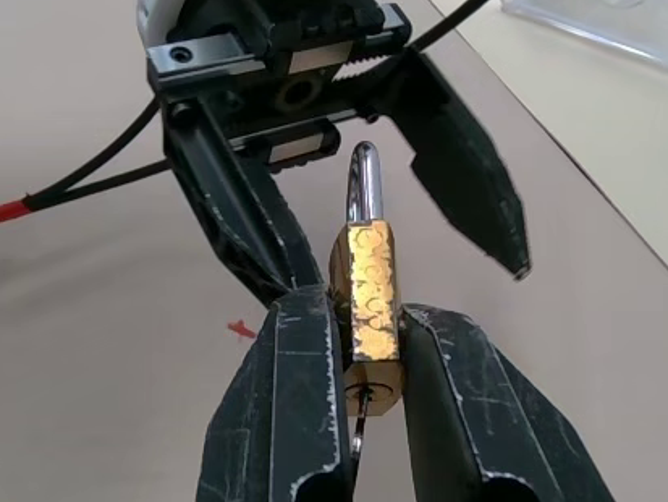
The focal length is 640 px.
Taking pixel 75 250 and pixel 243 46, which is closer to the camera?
pixel 243 46

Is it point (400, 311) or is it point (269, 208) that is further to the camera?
point (269, 208)

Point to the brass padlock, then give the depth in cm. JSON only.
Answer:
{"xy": [367, 302], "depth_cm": 9.6}

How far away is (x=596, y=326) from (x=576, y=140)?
13.6 centimetres

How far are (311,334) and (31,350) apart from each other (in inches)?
8.74

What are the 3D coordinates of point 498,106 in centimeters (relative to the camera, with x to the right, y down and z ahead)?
(10.2, -9.0, 40.0)

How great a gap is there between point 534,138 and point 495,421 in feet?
1.121

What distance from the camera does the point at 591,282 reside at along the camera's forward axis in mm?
308

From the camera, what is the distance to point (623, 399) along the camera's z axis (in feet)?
0.871

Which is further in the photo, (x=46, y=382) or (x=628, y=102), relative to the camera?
(x=628, y=102)

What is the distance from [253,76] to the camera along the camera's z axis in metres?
0.176

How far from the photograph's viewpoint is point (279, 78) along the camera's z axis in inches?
7.13

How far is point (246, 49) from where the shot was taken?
174 millimetres

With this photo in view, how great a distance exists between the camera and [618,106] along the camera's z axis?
40.2 cm

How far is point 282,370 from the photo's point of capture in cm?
7.2

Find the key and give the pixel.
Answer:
(361,420)

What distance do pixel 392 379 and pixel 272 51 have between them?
0.108m

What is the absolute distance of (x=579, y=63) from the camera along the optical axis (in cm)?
43.2

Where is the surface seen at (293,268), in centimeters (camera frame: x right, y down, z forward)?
(-0.9, 0.4, 15.0)
